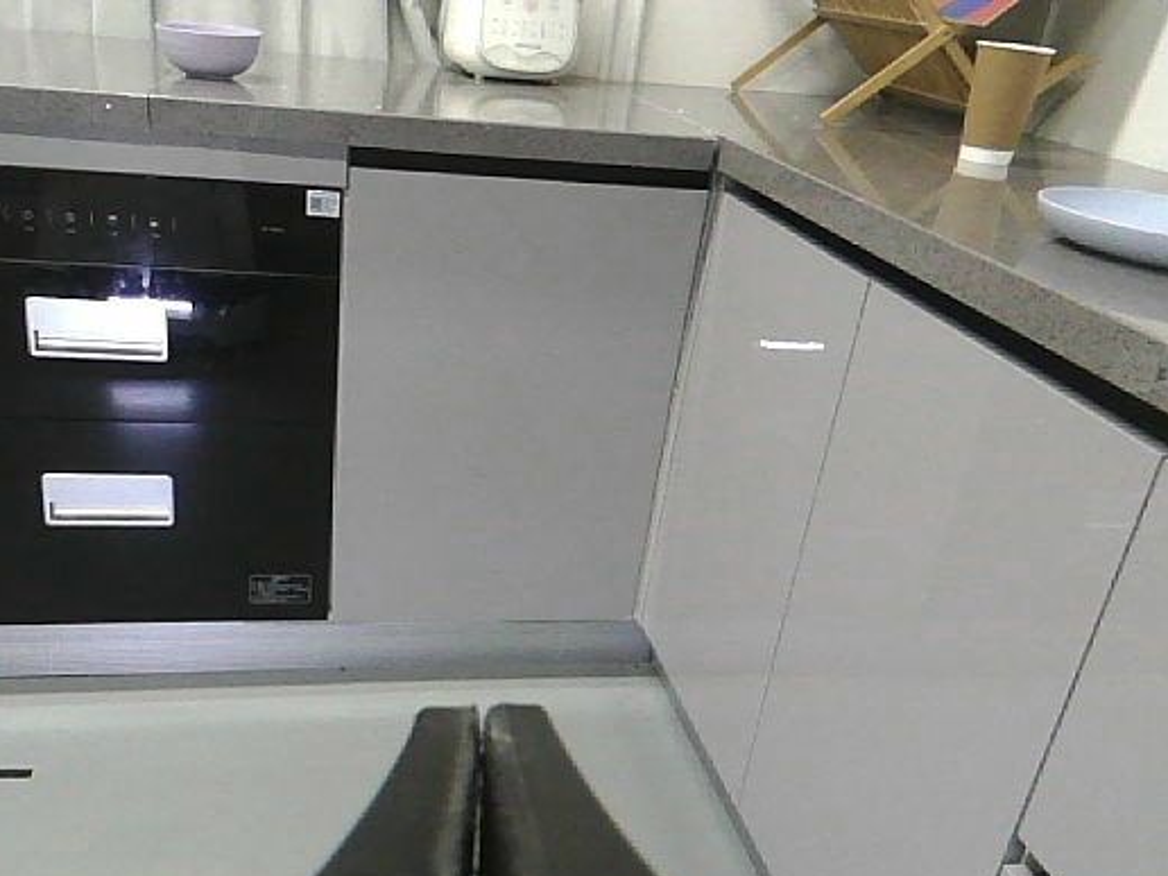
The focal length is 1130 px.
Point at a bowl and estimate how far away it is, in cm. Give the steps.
Position in the image: (207, 50)
Opposite edges: (162, 47), (257, 54)
Size in pixels = √((257 − 162)² + (54 − 47)²) = 95 px
Actual size ≈ 11.6 cm
Distance from the camera = focal length × actual size / size in pixels = 1130 × 11.6 / 95 = 138.0 cm
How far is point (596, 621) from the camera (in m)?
1.751
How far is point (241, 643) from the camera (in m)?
1.673
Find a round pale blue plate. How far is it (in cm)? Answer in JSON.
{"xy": [1144, 236], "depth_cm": 87.2}
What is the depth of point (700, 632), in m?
1.473
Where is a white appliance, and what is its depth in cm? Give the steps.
Position in the image: (503, 39)
Opposite edges: (442, 39), (576, 39)
Size in pixels = 576 − 442 = 134 px
Actual size ≈ 21.7 cm
Distance from the camera = focal length × actual size / size in pixels = 1130 × 21.7 / 134 = 183.0 cm
